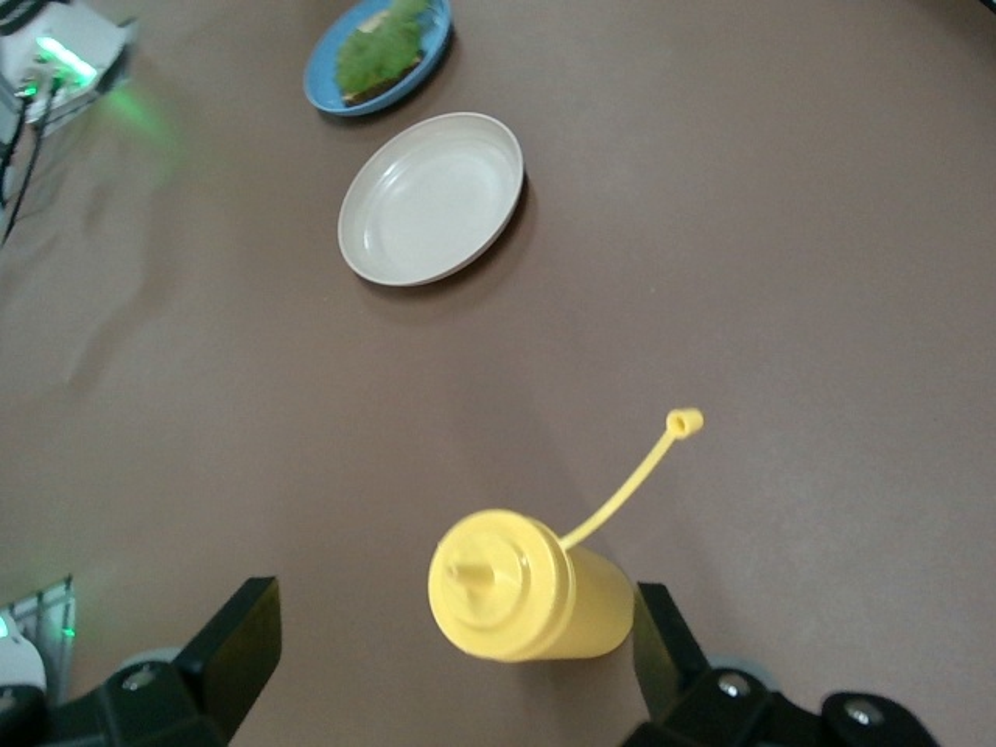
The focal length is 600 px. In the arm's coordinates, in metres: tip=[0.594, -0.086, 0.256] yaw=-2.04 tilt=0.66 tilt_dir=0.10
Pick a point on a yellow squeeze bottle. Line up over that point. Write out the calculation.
Yellow squeeze bottle: pixel (517, 595)
Where the gripper would land: (575, 612)
Gap right in the picture ≈ -0.016 m
Gap up in the picture ≈ 0.005 m
Picture right, in the arm's axes = (cos(yaw), sin(yaw)) = (cos(-2.04), sin(-2.04)) = (-0.452, -0.892)
Picture up, in the arm's axes = (-sin(yaw), cos(yaw)) = (0.892, -0.452)
Move = gap right × picture right + gap up × picture up = -0.016 × (-0.452, -0.892) + 0.005 × (0.892, -0.452) = (0.012, 0.012) m
Goal = tip + move = (0.594, -0.086) + (0.012, 0.012) = (0.606, -0.074) m
Length of the move = √(0.012² + 0.012²) = 0.017 m
Lined up before the move (within 0.02 m)? 0.017 < 0.02, so yes
